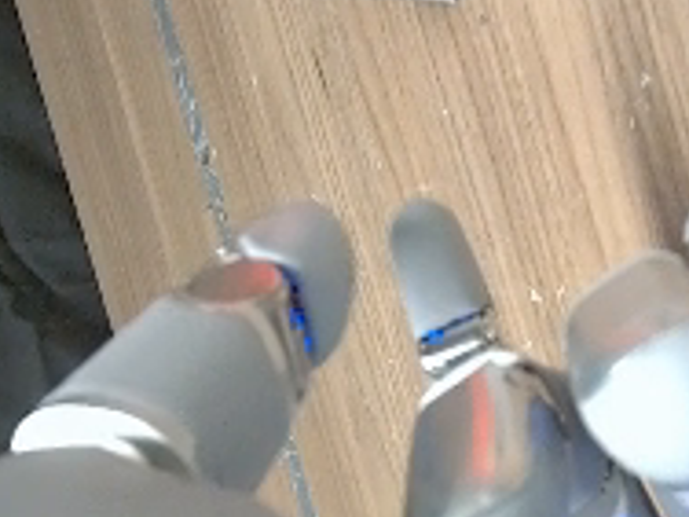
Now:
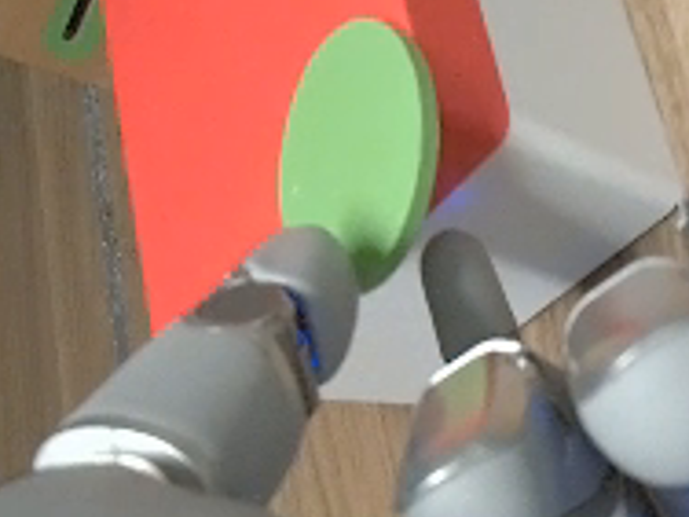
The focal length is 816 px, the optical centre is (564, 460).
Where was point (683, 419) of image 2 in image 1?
moved
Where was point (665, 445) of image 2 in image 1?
moved
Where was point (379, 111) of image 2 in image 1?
out of view
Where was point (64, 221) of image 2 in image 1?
out of view
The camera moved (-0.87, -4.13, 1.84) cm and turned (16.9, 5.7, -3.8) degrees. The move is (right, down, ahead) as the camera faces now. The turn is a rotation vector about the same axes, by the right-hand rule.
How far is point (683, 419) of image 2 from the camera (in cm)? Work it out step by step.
Match in image 1: it moved, so can't triangulate
Estimated depth ~ 7.6 cm
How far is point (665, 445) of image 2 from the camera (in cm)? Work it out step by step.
Match in image 1: it moved, so can't triangulate
Estimated depth ~ 7.7 cm
